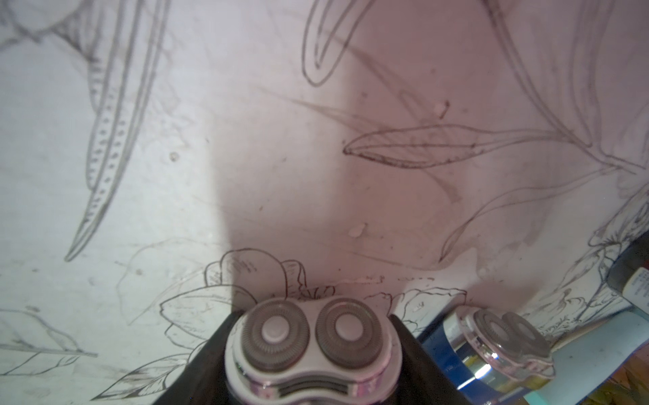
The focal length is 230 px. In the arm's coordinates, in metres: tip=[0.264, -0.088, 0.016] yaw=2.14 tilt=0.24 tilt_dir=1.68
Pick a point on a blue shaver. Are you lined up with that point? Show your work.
Blue shaver: at (309, 336)
Going straight down, the gripper lands at: (309, 306)
Error right in the picture ≈ -0.005 m
Error up in the picture ≈ 0.024 m, ignoring height (the point only appears below the landing spot because of the viewpoint)
Picture right, in the arm's axes = (cos(yaw), sin(yaw)) = (cos(2.14), sin(2.14)) = (-0.539, 0.842)
Picture up, in the arm's axes = (-sin(yaw), cos(yaw)) = (-0.842, -0.539)
Move = error right × picture right + error up × picture up = -0.005 × (-0.539, 0.842) + 0.024 × (-0.842, -0.539) = (-0.018, -0.017) m
Target = tip + move = (0.264, -0.088) + (-0.018, -0.017) = (0.246, -0.105) m
Length of the move = √((-0.018)² + (-0.017)²) = 0.025 m
Lined up (within 0.02 m)? 0.025 ≥ 0.02, so no
